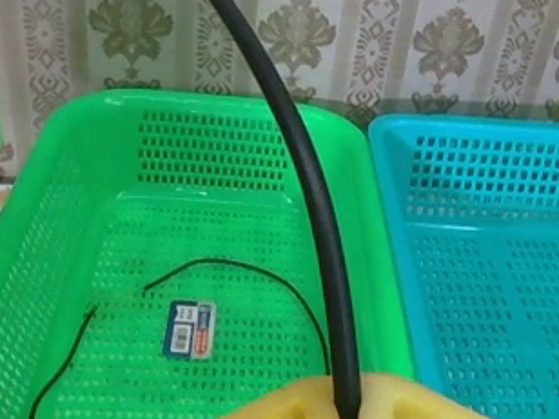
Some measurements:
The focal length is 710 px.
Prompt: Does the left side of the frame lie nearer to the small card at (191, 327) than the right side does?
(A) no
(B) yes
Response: B

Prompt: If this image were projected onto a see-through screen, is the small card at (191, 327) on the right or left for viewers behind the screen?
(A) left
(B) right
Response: B

